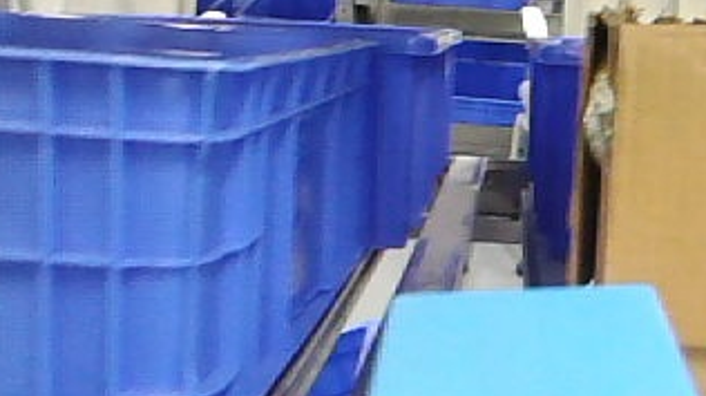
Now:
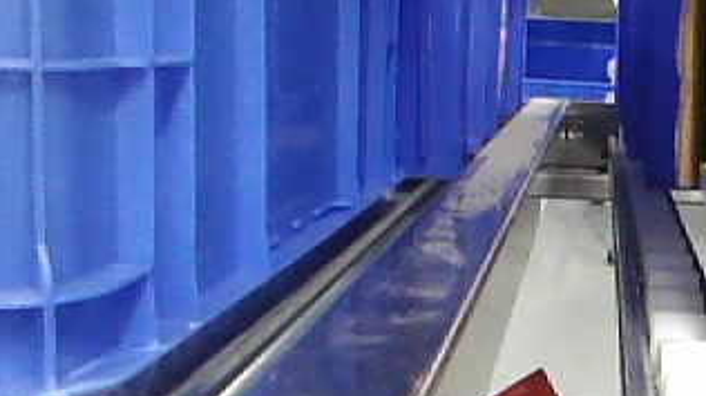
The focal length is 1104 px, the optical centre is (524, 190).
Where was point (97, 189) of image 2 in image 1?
[215, 325]
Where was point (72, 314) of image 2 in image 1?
out of view
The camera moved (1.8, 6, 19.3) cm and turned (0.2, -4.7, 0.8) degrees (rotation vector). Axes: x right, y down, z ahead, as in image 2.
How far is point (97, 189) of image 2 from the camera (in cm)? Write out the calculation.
In image 1: (215, 325)
Lens distortion: small
With the camera's turn undone = (215, 325) rotated by (-0.2, 4.7, -0.8) degrees = (312, 330)
Shift in x = 312 - 97 = 215 px
Pixels from centre = 312 - 524 = -212 px
Depth = (focal length * move right - pixels from centre * move ahead) / shift = (1104 * 1.8 - (-212) * 19.3) / 215 = (1987.2 - (-4091.6)) / 215 = 6078.8 / 215 = 28.3 cm
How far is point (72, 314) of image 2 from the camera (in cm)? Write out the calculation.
In image 1: out of view, so can't triangulate
Depth ~ 27.3 cm
